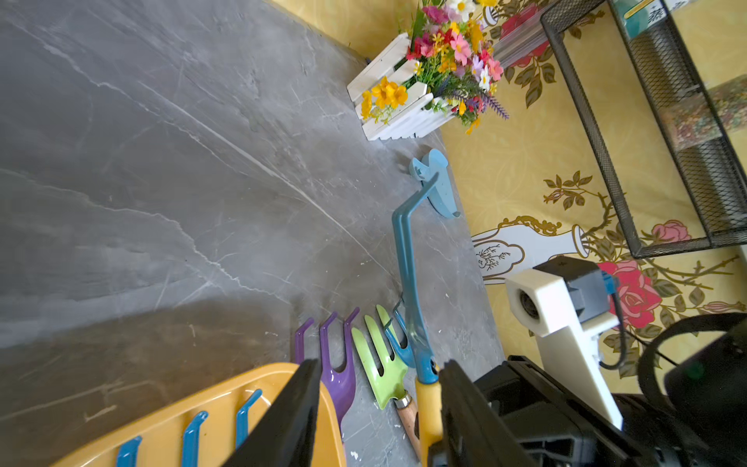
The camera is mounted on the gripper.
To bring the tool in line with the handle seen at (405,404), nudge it right.
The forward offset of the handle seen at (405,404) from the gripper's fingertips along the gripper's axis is 4.9 inches.
